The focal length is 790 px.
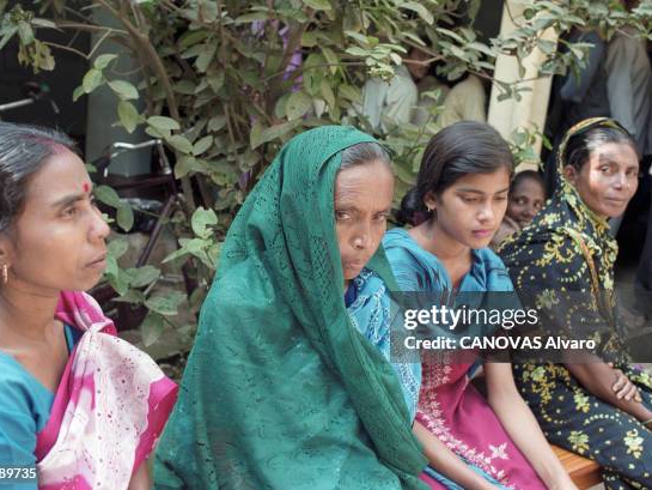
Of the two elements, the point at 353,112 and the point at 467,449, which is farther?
the point at 353,112

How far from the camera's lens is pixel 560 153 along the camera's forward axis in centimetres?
266

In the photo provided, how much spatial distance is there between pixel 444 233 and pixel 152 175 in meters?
2.27

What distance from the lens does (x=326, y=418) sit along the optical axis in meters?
1.67

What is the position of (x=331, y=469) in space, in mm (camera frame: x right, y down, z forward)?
(12, 468, 1643)

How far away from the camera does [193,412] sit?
5.36 feet

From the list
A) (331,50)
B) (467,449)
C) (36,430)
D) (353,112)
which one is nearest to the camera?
(36,430)

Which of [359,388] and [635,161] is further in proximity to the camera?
[635,161]

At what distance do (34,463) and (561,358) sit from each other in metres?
1.63

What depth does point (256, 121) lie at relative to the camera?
259cm

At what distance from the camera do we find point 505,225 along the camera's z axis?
3263mm

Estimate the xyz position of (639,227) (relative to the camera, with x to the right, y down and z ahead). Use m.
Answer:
(2.64, -0.15, 6.63)

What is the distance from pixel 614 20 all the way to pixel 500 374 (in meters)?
1.38

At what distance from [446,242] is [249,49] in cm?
95

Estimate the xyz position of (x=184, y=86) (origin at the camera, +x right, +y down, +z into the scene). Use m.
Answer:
(-0.49, -0.54, 2.70)

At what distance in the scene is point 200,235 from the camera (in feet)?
7.34

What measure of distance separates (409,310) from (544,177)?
1789 millimetres

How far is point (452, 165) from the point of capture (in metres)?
2.13

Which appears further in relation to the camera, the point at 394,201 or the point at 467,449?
the point at 394,201

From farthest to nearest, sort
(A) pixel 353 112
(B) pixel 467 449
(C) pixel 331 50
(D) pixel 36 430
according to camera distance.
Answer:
(A) pixel 353 112, (C) pixel 331 50, (B) pixel 467 449, (D) pixel 36 430

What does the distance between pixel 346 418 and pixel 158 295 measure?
1.13 meters

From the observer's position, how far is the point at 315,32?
2.46 meters

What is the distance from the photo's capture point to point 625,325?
2831mm
